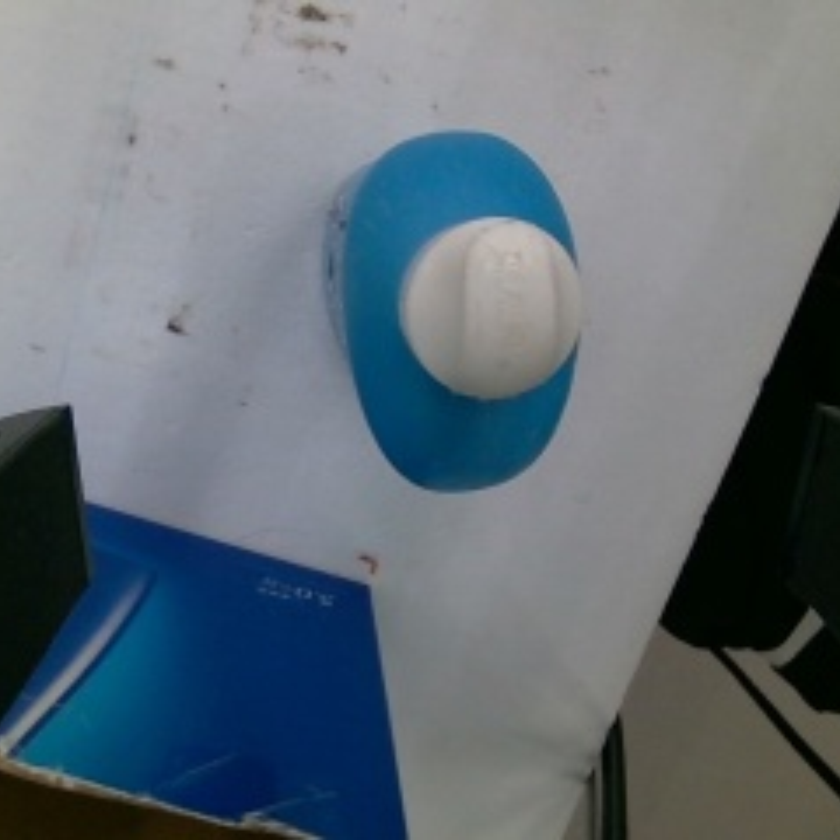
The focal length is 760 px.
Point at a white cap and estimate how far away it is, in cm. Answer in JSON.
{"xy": [495, 299], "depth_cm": 12.9}
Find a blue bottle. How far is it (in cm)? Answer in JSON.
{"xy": [453, 274], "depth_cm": 13.1}
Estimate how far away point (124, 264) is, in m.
0.31
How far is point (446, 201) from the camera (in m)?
0.15
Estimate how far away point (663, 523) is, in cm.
35.7
